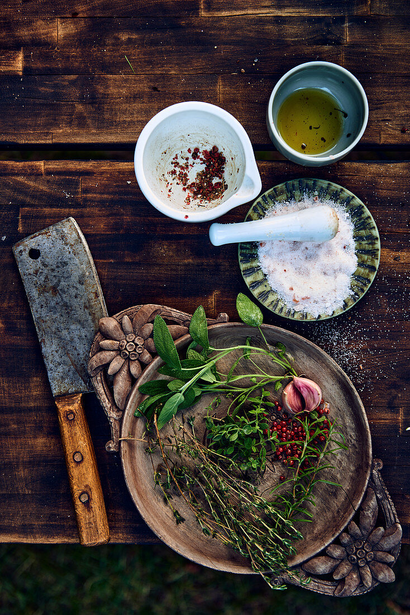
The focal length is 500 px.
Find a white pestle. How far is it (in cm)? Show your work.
Pixel: (281, 228)
Opposite edges: (209, 235), (338, 222)
Size in pixels = √((338 - 209)² + (235 - 222)²) = 130 px
Actual size ≈ 11.3 cm
Depth = focal length × actual size / size in pixels = 500 × 11.3 / 130 = 43.5 cm
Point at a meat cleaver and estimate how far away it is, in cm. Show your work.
Pixel: (69, 353)
Opposite edges: (52, 225), (91, 545)
Size in pixels = √((91 - 52)² + (545 - 225)²) = 322 px
Actual size ≈ 30.9 cm
Depth = focal length × actual size / size in pixels = 500 × 30.9 / 322 = 48.0 cm
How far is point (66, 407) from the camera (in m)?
0.474
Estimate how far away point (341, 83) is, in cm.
45.9
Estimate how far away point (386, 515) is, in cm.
47.7
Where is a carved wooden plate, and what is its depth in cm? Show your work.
Pixel: (325, 494)
Opposite edges: (135, 502), (364, 411)
Size in pixels = √((364 - 135)² + (502 - 411)²) = 246 px
Actual size ≈ 22.7 cm
Depth = focal length × actual size / size in pixels = 500 × 22.7 / 246 = 46.1 cm
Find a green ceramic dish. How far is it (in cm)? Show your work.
Pixel: (360, 238)
Opposite edges: (243, 278), (371, 216)
Size in pixels = √((371 - 243)² + (278 - 216)²) = 142 px
Actual size ≈ 13.3 cm
Depth = focal length × actual size / size in pixels = 500 × 13.3 / 142 = 46.8 cm
